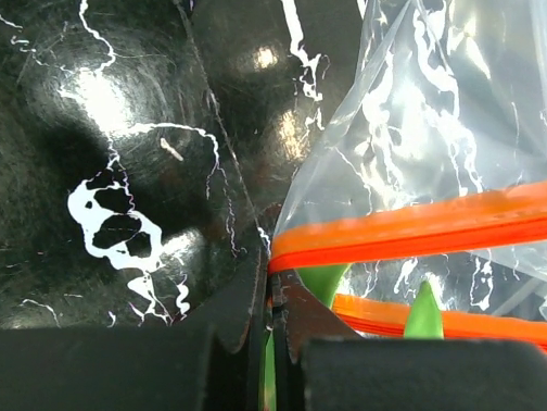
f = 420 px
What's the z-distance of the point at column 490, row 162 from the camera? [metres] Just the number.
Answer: 0.257
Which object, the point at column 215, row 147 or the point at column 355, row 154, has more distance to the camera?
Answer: point at column 355, row 154
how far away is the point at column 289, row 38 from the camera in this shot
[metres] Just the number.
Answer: 0.167
